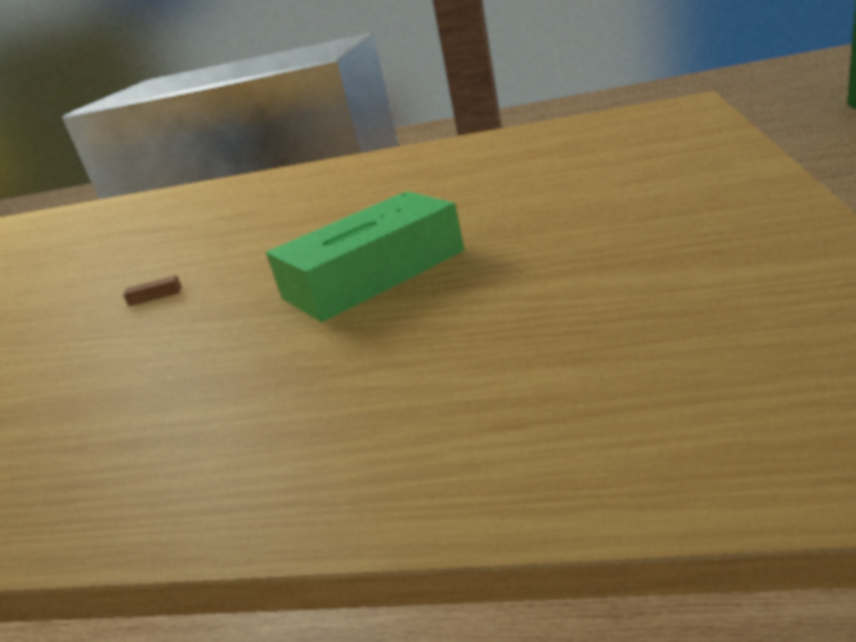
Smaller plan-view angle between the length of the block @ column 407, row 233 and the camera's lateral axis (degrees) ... 37
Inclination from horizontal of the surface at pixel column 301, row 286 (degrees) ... 89
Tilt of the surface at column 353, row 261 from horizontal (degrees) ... 89
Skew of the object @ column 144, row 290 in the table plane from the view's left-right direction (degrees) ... 10
